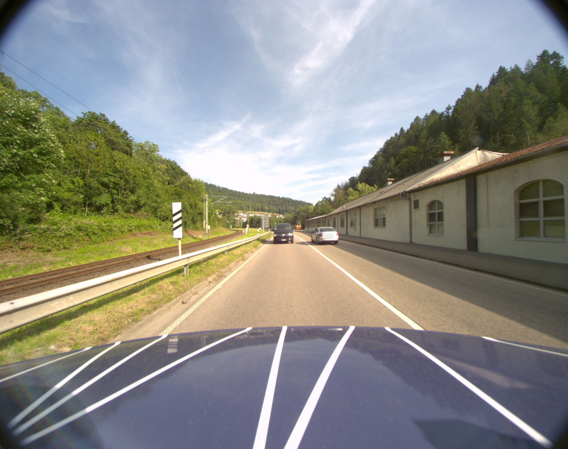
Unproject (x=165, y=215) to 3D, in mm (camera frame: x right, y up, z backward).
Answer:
(-22540, 2104, -37438)

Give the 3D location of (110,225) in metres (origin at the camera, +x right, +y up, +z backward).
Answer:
(-17.84, 0.16, -20.35)

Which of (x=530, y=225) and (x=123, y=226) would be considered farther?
(x=123, y=226)

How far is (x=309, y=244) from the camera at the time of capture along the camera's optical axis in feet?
58.4

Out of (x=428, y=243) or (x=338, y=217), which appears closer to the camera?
(x=428, y=243)

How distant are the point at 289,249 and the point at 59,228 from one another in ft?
60.5

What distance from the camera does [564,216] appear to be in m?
6.50

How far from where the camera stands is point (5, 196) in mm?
13045

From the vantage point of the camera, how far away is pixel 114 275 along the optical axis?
7.33 m

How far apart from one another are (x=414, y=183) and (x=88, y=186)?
152ft

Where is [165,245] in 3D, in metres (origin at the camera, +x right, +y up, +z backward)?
(-14.58, -2.24, -24.22)

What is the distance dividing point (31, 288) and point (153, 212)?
37390 mm

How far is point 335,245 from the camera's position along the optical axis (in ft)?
52.9

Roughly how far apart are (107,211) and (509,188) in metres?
47.0

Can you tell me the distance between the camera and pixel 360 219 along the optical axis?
24.5 meters

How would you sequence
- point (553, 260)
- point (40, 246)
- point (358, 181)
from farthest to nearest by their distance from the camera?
point (358, 181), point (40, 246), point (553, 260)

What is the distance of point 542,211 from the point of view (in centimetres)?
723

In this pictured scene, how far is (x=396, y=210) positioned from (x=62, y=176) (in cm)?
4394

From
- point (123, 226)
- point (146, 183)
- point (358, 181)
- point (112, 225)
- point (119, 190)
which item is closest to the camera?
point (112, 225)

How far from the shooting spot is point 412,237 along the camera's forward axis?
14508mm

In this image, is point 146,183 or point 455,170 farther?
point 146,183

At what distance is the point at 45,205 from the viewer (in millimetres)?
14424

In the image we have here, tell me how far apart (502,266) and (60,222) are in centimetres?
2943
